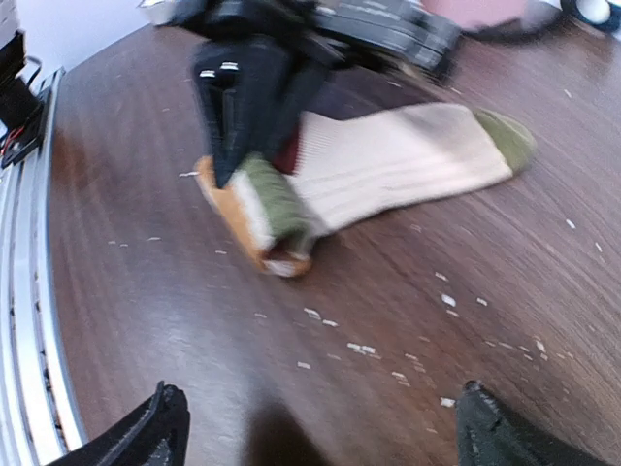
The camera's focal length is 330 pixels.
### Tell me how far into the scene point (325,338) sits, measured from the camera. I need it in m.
Around 0.135 meters.

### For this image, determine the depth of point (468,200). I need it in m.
Around 0.164 meters.

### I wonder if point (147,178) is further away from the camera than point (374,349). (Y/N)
Y.

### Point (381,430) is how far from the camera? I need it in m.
Around 0.110 meters.

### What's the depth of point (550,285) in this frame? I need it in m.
Around 0.130 meters.

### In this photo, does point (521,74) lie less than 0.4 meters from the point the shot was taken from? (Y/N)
Y.

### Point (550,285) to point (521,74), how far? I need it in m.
Around 0.205 meters.

